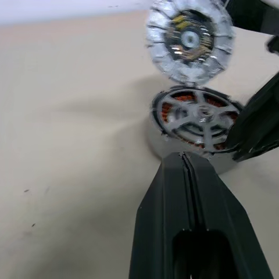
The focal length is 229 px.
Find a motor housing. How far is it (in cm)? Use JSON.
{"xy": [168, 142], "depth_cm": 16.5}
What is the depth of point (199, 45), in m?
0.186
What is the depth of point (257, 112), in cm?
16.8
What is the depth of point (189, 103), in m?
0.199
